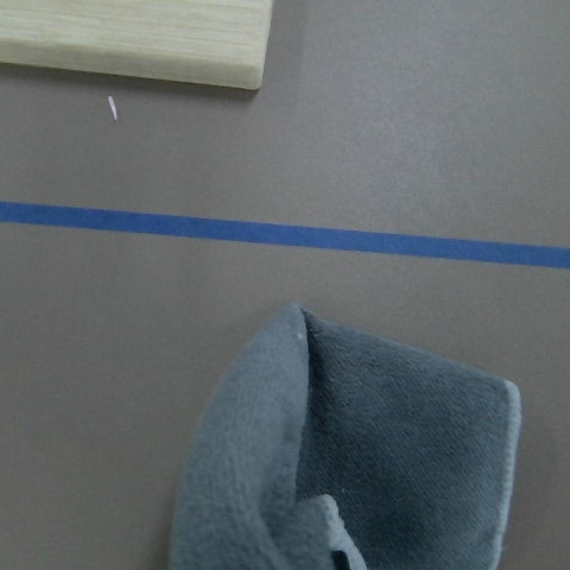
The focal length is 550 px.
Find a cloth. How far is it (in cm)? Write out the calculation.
Position in the image: (335, 424)
Edges: (196, 432), (512, 472)
Span in the image = √((512 − 196)² + (472 − 432)²) = 319 px
Actual span ≈ 12.7 cm
Depth = focal length × actual span / span in the image = 550 × 12.7 / 319 = 21.9 cm
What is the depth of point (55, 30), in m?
0.272
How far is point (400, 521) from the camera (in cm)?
21.3
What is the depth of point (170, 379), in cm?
23.4
